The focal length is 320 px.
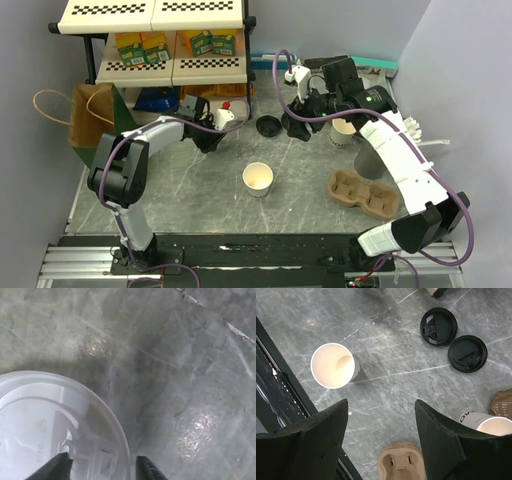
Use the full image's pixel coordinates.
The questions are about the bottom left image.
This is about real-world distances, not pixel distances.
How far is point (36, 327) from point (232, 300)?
9.5 cm

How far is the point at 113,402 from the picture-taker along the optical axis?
0.539 ft

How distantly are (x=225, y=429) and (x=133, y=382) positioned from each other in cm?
5.4

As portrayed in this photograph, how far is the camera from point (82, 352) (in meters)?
0.161

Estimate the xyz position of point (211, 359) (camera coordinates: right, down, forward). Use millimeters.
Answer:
(41, -12, 160)

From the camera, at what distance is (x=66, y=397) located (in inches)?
6.35

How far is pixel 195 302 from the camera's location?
0.157 meters

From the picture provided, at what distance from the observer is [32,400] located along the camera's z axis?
163 millimetres

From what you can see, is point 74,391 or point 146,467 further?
point 74,391

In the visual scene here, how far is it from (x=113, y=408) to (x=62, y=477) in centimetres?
5.1

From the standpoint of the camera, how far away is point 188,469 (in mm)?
170

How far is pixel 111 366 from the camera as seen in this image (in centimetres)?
16.2

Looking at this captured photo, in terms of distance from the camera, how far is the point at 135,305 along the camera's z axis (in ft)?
0.516

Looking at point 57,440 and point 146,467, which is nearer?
point 146,467

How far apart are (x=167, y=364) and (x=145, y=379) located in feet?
0.043

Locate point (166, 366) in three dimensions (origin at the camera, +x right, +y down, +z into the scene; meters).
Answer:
(0.019, -0.008, 0.161)

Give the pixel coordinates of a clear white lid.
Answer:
(18,448)
